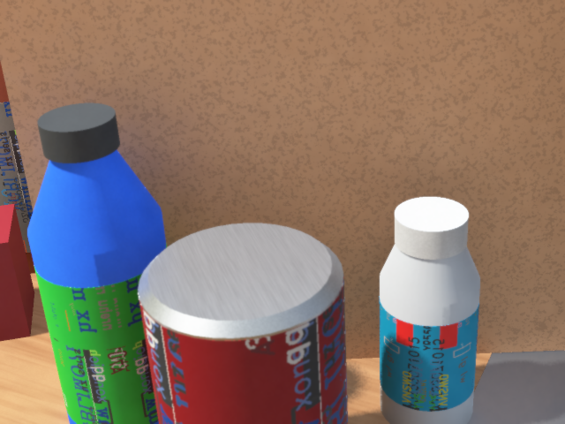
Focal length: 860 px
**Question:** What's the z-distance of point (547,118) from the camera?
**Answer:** About 37.5 cm.

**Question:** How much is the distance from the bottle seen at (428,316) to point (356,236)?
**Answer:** About 6.4 cm.

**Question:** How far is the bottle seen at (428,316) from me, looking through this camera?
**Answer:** About 35.4 cm.

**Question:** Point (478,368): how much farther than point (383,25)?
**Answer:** About 6.8 cm.

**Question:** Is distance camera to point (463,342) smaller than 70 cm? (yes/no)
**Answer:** Yes.

